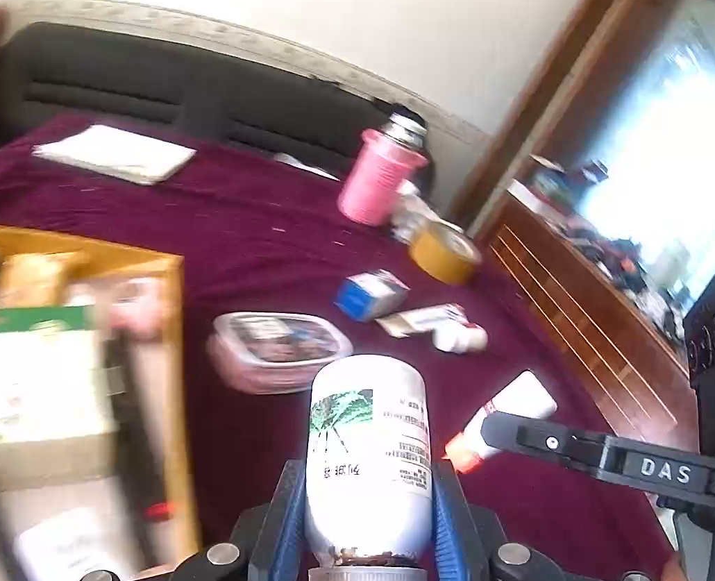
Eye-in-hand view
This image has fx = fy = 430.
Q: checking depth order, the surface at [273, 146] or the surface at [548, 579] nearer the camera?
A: The surface at [548, 579]
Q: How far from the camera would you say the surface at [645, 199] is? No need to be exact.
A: 1201 mm
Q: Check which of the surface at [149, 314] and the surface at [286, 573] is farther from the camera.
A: The surface at [149, 314]
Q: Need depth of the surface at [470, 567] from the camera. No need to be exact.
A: 67 mm
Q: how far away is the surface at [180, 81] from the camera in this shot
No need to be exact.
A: 1283 mm
